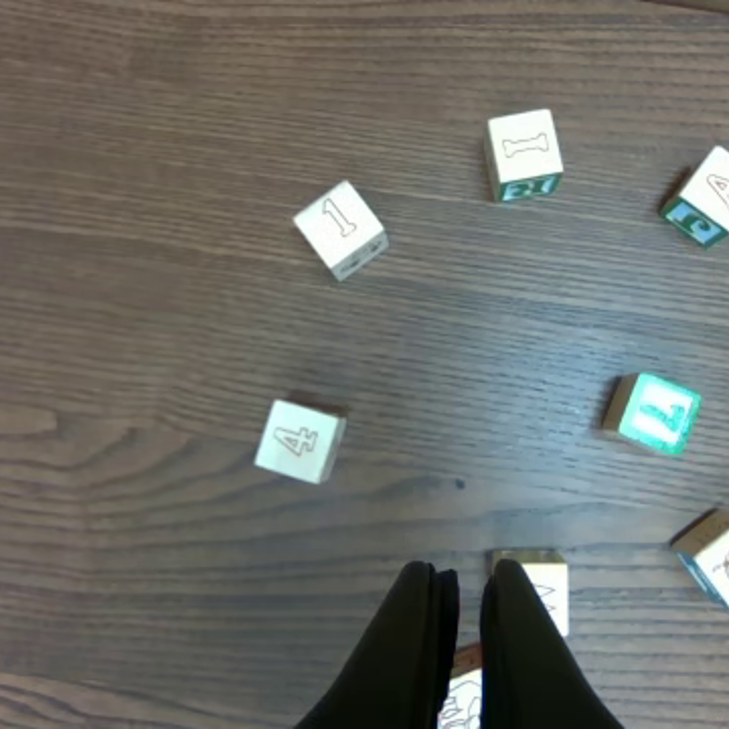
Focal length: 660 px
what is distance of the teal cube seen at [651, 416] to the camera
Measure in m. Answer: 0.286 m
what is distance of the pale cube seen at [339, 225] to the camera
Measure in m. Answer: 0.294 m
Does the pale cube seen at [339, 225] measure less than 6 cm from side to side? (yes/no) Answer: yes
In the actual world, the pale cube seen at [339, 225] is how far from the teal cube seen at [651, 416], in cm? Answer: 16.1 cm
